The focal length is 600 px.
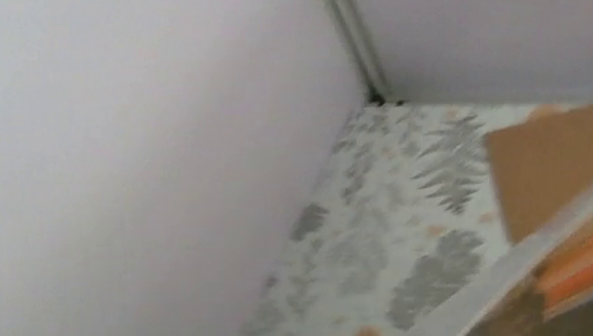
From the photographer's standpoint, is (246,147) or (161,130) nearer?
(161,130)

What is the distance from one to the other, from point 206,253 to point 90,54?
0.23 m

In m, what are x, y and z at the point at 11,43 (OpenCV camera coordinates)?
(-0.198, -0.088, 0.446)

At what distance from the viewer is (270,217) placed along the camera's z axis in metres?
0.70

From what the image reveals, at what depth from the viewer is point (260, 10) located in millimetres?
671

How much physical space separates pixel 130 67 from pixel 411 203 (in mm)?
336

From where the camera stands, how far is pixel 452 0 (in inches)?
27.82

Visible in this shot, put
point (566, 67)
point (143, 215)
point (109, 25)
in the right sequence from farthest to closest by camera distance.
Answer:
point (566, 67), point (143, 215), point (109, 25)

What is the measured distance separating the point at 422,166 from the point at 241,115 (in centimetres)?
22.4

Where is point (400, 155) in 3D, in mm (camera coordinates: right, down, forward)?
(131, -16, 741)

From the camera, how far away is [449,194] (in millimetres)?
663

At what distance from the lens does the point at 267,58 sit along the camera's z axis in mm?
684

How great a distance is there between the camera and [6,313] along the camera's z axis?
452mm

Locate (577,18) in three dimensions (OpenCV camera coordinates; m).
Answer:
(0.322, -0.172, 0.652)

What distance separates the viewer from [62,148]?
1.584ft

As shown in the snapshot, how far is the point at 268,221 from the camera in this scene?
70.3 centimetres

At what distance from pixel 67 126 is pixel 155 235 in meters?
0.13

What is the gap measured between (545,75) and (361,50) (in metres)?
0.25

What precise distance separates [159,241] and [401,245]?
0.25m

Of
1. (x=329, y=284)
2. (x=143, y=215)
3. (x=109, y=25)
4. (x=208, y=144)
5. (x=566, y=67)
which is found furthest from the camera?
(x=566, y=67)

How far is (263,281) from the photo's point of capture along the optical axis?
27.45 inches

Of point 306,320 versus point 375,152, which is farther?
point 375,152

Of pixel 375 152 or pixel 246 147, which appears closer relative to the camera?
pixel 246 147
